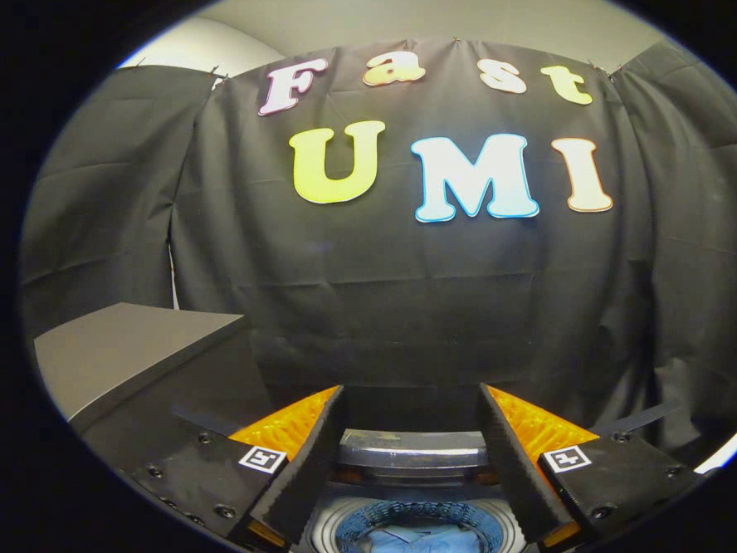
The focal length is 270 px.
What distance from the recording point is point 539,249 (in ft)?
2.134

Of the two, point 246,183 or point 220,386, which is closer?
point 220,386

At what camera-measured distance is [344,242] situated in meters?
0.821

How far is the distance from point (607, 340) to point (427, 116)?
39.60 inches

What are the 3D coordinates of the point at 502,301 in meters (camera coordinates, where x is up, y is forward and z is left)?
(-0.082, 0.700, -0.377)

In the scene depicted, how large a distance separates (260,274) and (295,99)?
75.4 centimetres

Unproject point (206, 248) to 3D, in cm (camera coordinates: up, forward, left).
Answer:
(11.6, 84.0, 58.5)

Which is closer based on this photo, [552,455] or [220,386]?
[552,455]

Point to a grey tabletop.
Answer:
(119,354)

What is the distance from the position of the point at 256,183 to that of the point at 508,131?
0.832 metres

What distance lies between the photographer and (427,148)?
2.332 ft

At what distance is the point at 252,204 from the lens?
0.842m

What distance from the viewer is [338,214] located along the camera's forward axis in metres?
0.821

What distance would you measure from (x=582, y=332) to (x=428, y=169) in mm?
736

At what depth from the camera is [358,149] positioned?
78.2 centimetres

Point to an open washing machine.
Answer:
[411, 462]

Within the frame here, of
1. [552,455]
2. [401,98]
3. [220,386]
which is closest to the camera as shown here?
[552,455]

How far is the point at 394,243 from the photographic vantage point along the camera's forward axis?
78.3cm

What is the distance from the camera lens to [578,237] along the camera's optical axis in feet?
1.973
